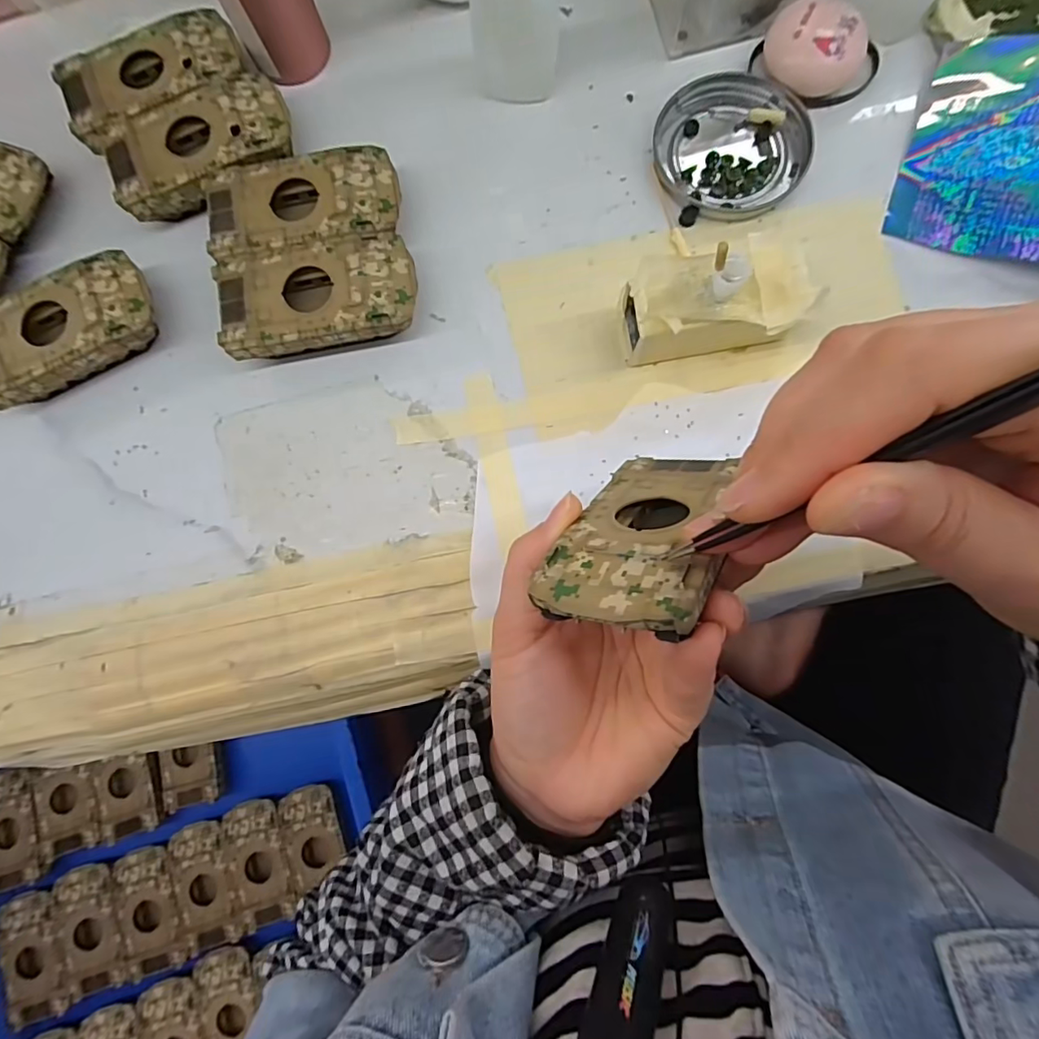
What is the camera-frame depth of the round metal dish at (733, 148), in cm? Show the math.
Edge pixels: (652, 148), (813, 148)
True span across the line of sight ≈ 8.5 cm
Span in pixels = 813 - 652 = 161 px
Focal length ≈ 540 px
Distance from the camera = focal length * true span / span in pixels = 540 * 8.5 / 161 = 28.5 cm
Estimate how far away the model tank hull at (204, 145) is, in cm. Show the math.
Edge pixels: (113, 193), (287, 109)
True span across the line of sight ≈ 10.5 cm
Span in pixels = sqrt((287 - 113)^2 + (193 - 109)^2) = 193 px
Distance from the camera = focal length * true span / span in pixels = 540 * 10.5 / 193 = 29.4 cm
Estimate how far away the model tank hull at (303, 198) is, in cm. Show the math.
Edge pixels: (209, 222), (399, 184)
True span across the line of sight ≈ 10.2 cm
Span in pixels = sqrt((399 - 209)^2 + (222 - 184)^2) = 194 px
Distance from the camera = focal length * true span / span in pixels = 540 * 10.2 / 194 = 28.4 cm
